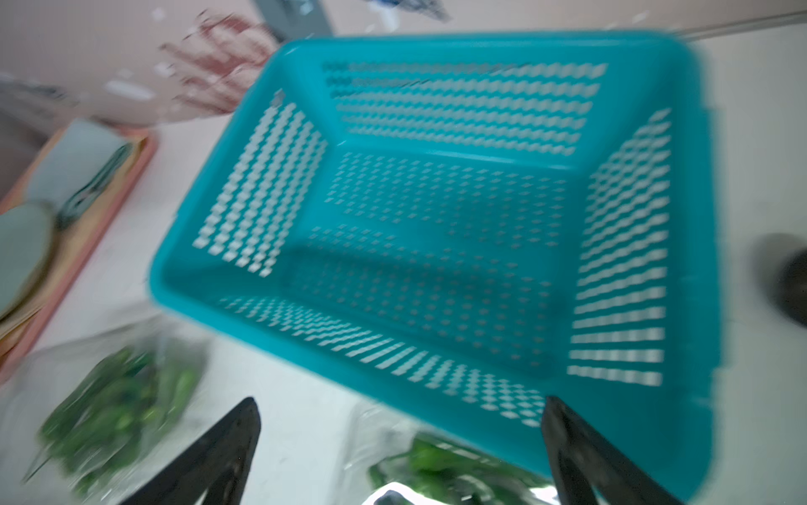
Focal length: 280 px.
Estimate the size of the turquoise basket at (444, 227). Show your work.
True size ≈ 35.6 cm
Edges: (195, 183), (716, 274)
Size in pixels = √((716 − 195)² + (274 − 183)²) = 529 px
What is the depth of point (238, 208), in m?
0.270
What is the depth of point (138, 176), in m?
0.433
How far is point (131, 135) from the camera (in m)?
0.455
